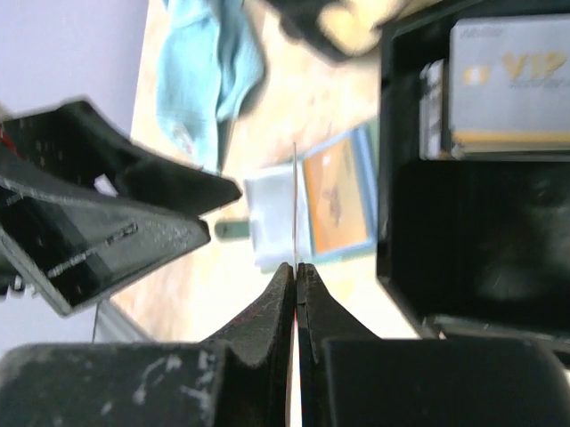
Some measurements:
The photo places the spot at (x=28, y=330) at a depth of 699 millimetres.
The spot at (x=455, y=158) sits 201 millimetres from the camera.
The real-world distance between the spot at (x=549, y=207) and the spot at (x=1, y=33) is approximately 758 millimetres.
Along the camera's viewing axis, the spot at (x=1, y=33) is 612 millimetres out.
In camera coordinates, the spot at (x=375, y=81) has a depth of 308 millimetres.
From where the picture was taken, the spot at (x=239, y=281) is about 427 millimetres away.
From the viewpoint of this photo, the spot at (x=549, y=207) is 207 millimetres away.
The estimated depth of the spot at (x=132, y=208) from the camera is 184 millimetres.
